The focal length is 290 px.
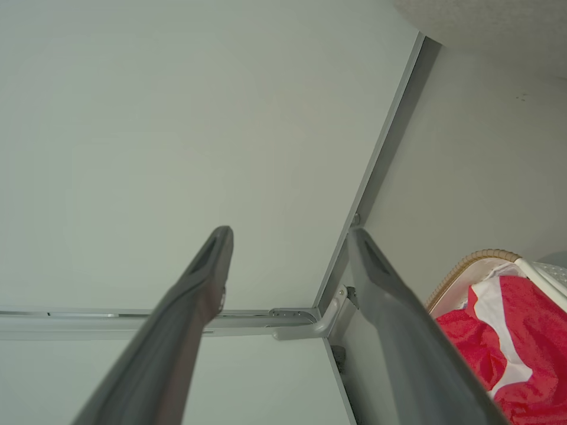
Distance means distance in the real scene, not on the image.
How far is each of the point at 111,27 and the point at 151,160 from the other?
0.265m

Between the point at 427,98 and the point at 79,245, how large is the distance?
0.940 m

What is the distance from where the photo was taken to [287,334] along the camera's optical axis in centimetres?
89.4

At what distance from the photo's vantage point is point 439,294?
42.5 centimetres

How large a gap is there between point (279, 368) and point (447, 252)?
21.34 inches

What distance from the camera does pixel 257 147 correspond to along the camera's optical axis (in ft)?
2.275

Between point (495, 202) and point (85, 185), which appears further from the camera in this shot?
point (85, 185)

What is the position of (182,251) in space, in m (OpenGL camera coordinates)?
(-0.285, -0.109, -0.813)

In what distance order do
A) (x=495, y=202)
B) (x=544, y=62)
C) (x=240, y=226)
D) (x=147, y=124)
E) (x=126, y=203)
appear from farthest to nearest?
(x=240, y=226)
(x=126, y=203)
(x=147, y=124)
(x=495, y=202)
(x=544, y=62)

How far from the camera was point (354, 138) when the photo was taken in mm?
722

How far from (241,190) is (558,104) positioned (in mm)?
619

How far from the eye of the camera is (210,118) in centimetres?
63.9

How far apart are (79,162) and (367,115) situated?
2.192ft

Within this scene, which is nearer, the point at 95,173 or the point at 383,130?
the point at 95,173

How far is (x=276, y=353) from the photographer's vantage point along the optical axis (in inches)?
33.41

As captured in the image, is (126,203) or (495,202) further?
(126,203)

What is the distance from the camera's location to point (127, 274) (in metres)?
0.820

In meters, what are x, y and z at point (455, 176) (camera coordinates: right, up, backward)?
(0.349, 0.073, -0.592)

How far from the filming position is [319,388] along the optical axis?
791 millimetres

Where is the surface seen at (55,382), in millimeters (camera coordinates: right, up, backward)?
(-536, -402, -655)

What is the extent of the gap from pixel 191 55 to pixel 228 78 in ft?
0.272

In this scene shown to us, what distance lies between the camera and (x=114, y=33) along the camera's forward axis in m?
0.524

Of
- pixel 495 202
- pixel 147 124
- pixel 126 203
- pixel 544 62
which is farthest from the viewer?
pixel 126 203
